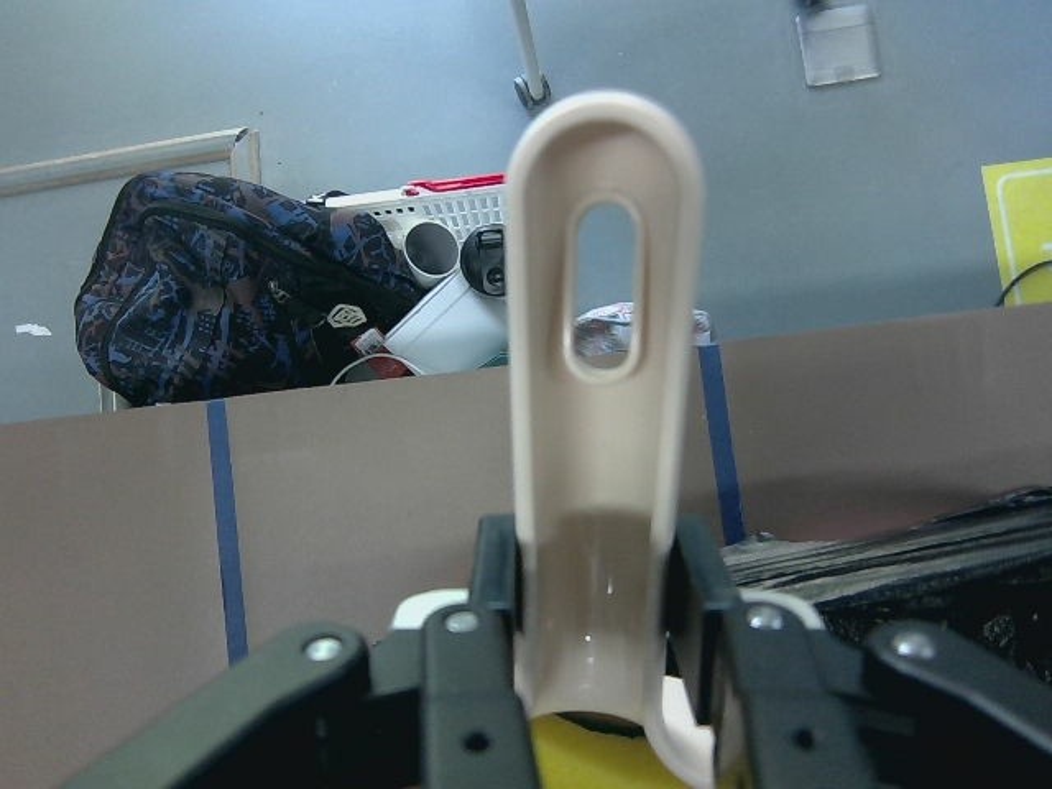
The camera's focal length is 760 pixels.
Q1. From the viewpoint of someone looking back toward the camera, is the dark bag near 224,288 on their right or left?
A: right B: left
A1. A

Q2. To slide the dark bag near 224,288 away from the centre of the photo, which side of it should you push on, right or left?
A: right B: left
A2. A

